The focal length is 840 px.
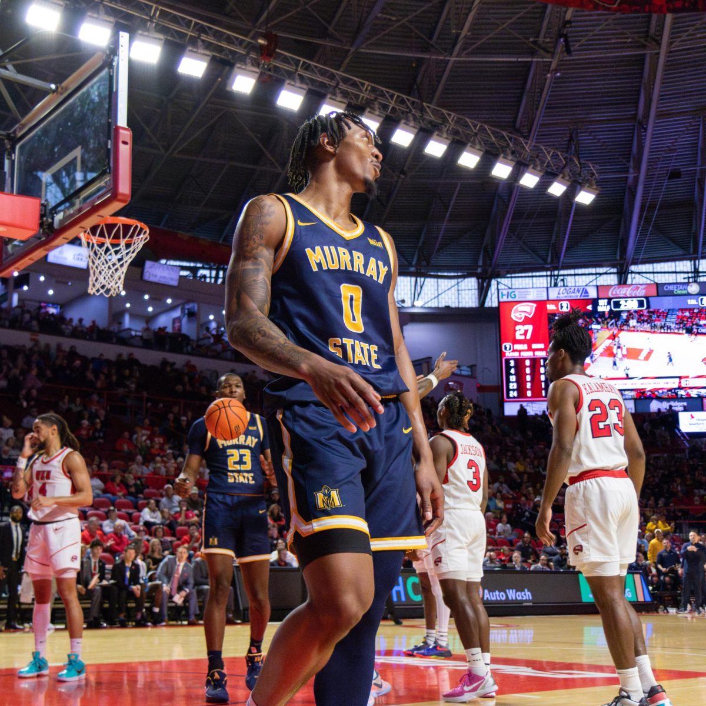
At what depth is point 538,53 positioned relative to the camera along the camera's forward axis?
2100 centimetres

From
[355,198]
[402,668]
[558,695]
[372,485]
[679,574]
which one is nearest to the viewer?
[372,485]

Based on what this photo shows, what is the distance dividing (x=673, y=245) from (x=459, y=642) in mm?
25171

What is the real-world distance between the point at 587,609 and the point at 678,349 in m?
10.3

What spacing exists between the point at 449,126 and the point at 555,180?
12.1 ft

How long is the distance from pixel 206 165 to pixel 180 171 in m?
0.90

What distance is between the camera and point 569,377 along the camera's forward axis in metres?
5.00

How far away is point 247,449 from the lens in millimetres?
6102

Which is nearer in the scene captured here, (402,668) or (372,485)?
(372,485)

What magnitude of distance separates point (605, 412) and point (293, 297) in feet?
8.84

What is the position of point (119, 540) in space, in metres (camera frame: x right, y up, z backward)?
(-3.92, -3.16, -14.04)

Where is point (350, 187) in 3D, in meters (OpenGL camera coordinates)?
(-0.01, 0.62, -3.15)

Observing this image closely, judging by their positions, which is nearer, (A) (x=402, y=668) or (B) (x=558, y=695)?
(B) (x=558, y=695)

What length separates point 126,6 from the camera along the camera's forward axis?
48.3 feet

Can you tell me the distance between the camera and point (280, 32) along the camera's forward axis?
66.9 ft

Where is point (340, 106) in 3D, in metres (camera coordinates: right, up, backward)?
(-0.27, 5.49, -18.64)

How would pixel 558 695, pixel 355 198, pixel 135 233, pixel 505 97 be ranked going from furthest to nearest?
pixel 355 198 > pixel 505 97 > pixel 135 233 > pixel 558 695

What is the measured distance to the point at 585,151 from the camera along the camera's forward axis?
85.8ft

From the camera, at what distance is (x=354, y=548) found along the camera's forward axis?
8.05 feet

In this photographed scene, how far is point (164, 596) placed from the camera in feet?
42.8

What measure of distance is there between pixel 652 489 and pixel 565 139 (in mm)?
11892

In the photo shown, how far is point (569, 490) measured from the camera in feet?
15.9
